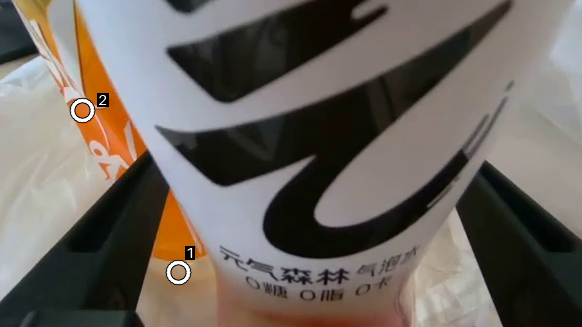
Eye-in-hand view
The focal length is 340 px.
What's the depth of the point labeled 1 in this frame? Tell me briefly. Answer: From the lens, the point labeled 1 is about 16.1 centimetres away.
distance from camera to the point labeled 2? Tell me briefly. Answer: Relative to the camera, the point labeled 2 sits at a depth of 10.8 centimetres.
